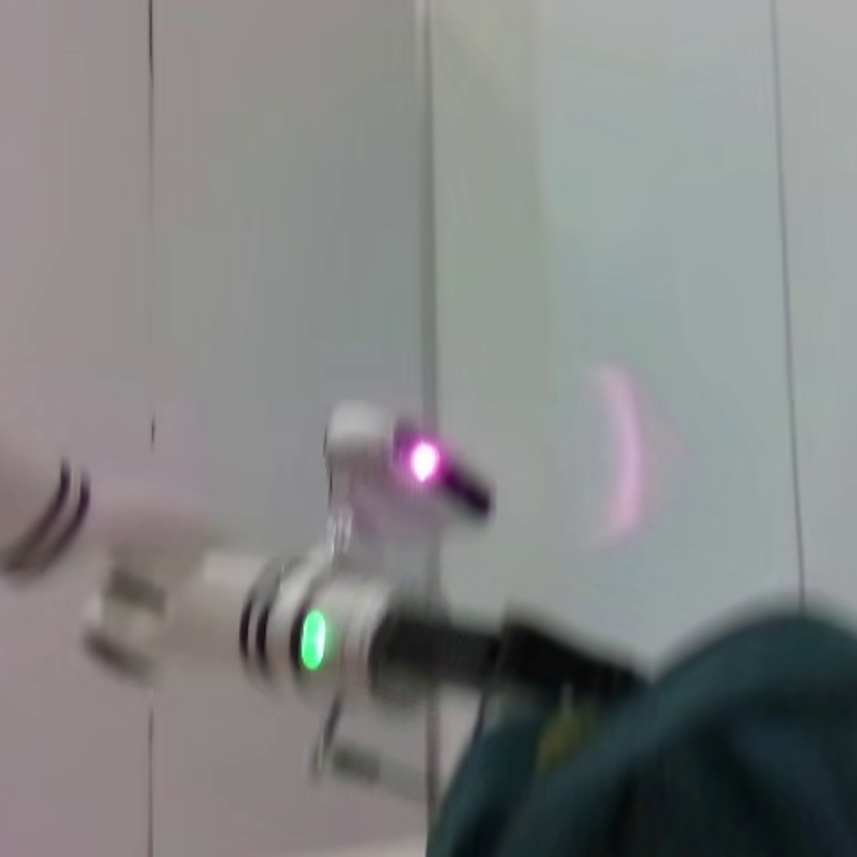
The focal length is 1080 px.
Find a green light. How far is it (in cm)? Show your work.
Pixel: (313, 638)
Opposite edges: (314, 611), (314, 668)
Span in pixels = 668 - 611 = 57 px
Actual span ~ 2.5 cm
Depth = focal length * actual span / span in pixels = 1080 * 2.5 / 57 = 47.4 cm
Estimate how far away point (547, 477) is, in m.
1.238
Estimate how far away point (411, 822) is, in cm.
157.8
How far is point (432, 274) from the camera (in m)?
1.631
